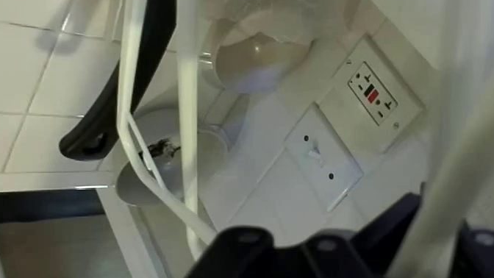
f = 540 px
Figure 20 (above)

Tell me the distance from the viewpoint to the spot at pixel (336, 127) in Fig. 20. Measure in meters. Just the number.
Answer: 0.63
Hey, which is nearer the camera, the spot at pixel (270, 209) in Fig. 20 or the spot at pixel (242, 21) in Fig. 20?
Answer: spot at pixel (242, 21) in Fig. 20
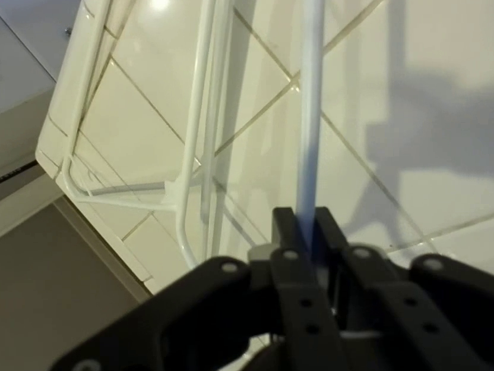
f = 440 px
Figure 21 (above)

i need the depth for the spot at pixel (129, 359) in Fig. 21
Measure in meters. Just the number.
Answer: 0.09
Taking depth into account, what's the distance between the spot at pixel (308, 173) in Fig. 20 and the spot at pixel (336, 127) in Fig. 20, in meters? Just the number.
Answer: 0.07
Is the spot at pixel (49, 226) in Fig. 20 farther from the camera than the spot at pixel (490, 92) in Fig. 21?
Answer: Yes.
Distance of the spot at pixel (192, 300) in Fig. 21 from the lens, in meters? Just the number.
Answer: 0.10
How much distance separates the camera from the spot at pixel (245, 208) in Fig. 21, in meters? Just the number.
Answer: 0.32
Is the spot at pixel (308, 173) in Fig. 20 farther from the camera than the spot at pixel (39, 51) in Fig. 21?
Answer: No.
